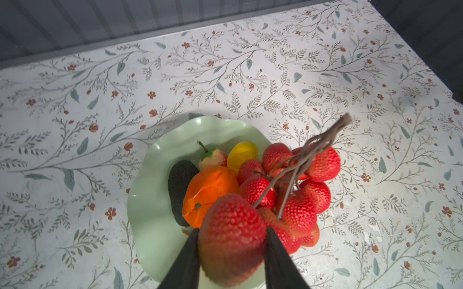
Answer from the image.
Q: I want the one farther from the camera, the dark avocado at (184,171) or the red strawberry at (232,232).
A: The dark avocado
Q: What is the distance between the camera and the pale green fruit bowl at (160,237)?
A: Around 0.210 m
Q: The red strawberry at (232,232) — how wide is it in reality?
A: Around 0.035 m
